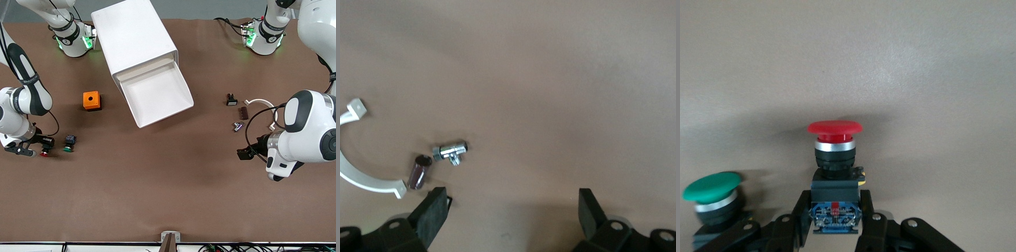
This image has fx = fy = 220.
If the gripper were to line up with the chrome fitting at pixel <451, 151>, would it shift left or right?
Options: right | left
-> left
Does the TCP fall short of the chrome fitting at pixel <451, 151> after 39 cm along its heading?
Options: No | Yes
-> No
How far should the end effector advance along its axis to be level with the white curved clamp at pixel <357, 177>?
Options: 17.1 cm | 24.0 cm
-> 24.0 cm
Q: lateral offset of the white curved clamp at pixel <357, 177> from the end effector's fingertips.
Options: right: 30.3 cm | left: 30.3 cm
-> left: 30.3 cm
